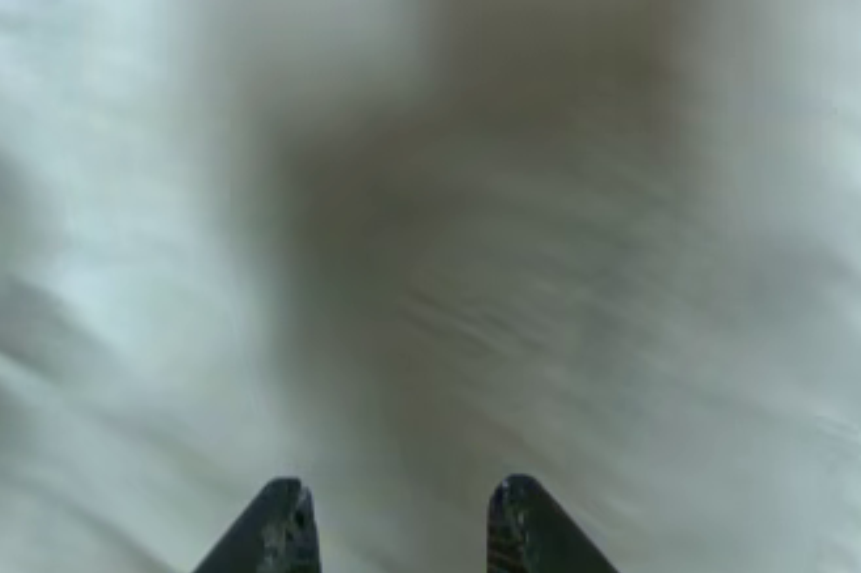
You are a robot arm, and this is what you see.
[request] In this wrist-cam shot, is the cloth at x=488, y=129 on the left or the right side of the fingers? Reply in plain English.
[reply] Right for the cloth at x=488, y=129.
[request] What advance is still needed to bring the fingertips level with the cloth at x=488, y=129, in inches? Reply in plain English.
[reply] That'd be 7.0 inches.
